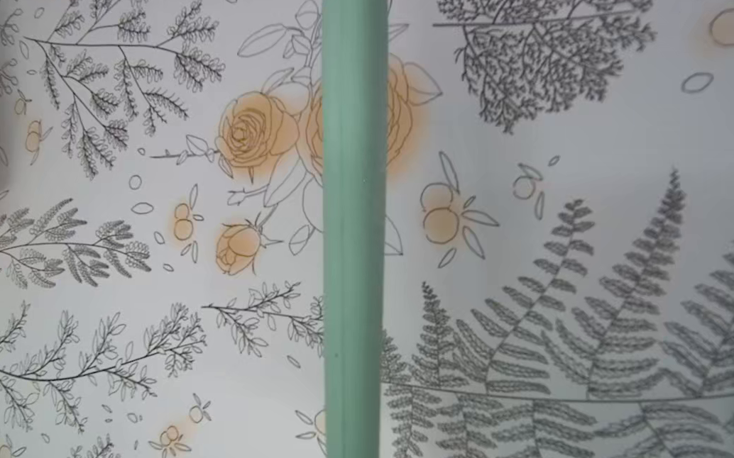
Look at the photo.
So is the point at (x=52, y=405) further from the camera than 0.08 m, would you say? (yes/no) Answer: Yes
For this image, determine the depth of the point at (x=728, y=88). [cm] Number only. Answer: 12.5
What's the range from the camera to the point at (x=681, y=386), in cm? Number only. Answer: 11.4
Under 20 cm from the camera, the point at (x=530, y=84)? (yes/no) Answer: Yes
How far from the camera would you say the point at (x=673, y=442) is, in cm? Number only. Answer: 11.2
